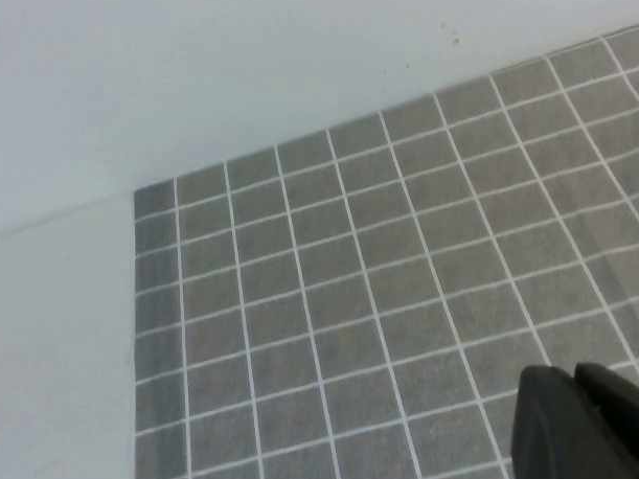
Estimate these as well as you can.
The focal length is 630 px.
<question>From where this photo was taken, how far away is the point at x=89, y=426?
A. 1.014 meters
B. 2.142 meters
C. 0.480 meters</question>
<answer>C. 0.480 meters</answer>
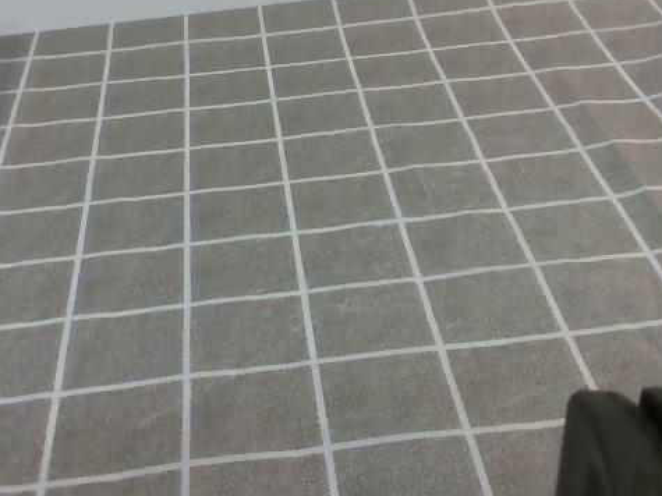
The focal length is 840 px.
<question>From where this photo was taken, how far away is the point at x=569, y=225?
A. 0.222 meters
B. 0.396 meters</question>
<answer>B. 0.396 meters</answer>
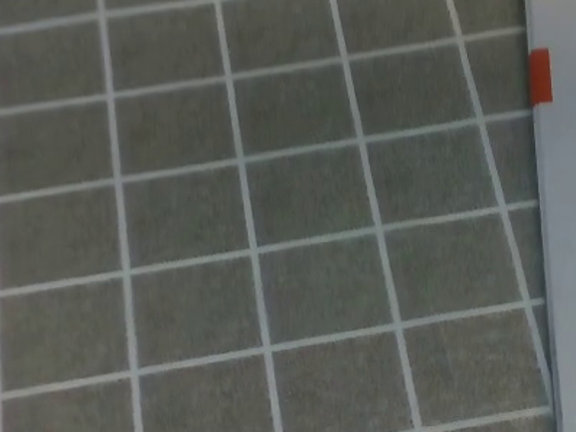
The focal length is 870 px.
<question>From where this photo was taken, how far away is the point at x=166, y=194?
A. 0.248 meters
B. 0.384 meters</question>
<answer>B. 0.384 meters</answer>
